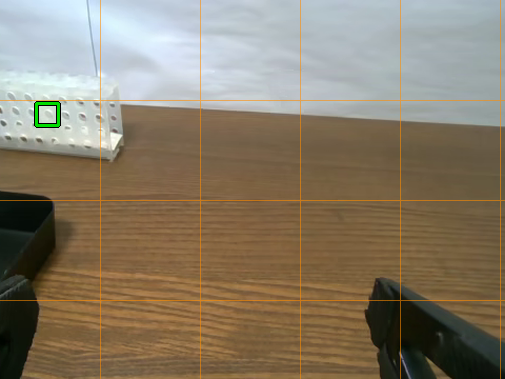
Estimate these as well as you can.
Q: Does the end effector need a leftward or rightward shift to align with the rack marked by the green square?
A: Left
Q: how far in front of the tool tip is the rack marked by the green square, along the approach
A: Approximately 33.4 cm
